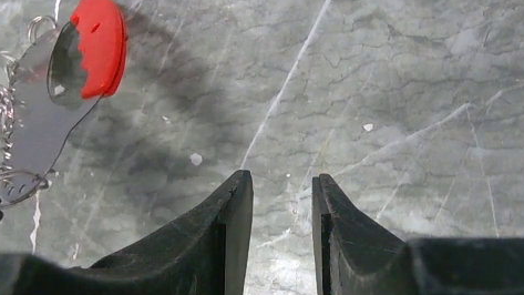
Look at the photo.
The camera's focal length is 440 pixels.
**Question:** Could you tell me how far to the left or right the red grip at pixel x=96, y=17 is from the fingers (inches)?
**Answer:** 4.1 to the left

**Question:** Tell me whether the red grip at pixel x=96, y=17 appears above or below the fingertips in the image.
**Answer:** above

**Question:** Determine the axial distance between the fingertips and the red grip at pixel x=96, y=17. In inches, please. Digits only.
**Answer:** 4.2

